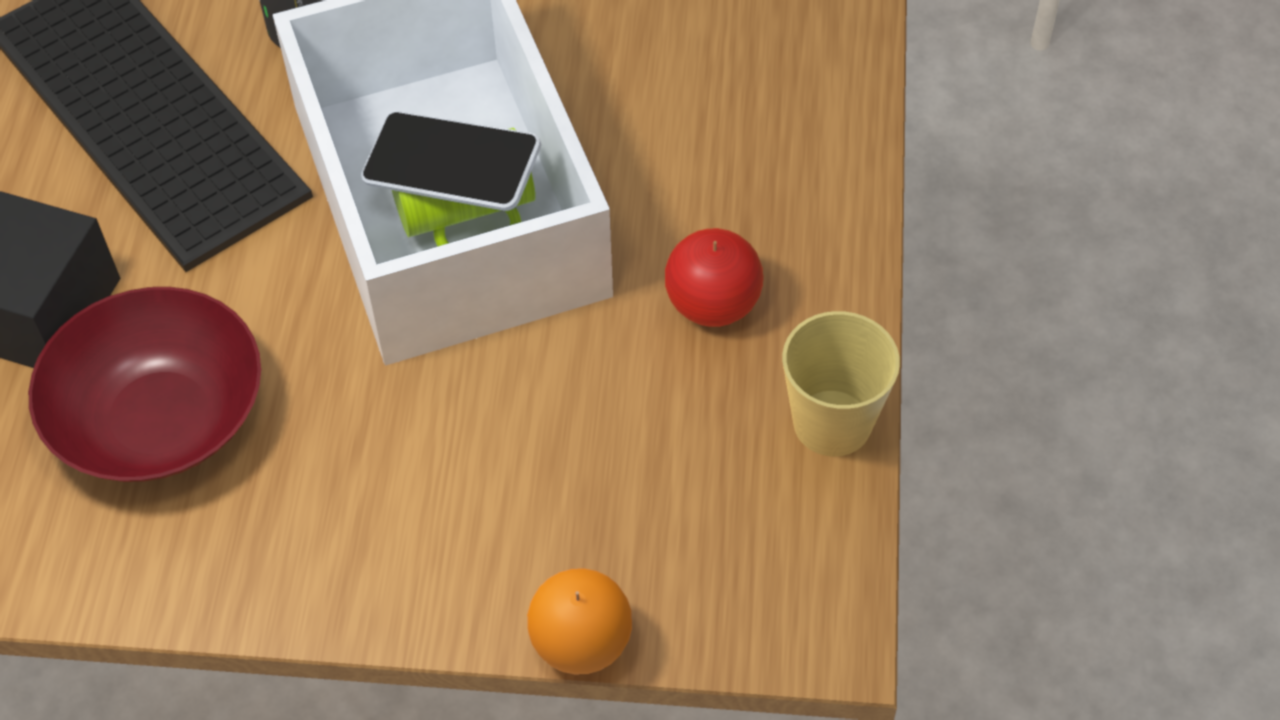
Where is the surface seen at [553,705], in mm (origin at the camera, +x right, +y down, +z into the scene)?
(-104, 415, 2319)

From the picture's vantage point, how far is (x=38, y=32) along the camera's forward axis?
1.786m

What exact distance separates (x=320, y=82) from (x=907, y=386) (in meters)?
1.096

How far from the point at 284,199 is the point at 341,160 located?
6.9 cm

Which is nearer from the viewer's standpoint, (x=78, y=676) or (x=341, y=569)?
(x=341, y=569)

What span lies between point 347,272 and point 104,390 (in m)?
0.224

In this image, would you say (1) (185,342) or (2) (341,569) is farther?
(1) (185,342)

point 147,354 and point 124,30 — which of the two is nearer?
point 147,354

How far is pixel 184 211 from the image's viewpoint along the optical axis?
1.669 metres

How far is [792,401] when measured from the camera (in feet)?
4.921

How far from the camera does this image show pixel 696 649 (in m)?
1.450

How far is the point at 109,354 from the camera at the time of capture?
5.196ft

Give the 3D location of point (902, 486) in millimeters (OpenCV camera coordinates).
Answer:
(337, 163, 2480)

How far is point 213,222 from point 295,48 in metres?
0.166

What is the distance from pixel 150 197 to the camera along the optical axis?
5.495 ft

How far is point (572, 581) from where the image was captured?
140.5cm

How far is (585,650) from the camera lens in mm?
1390
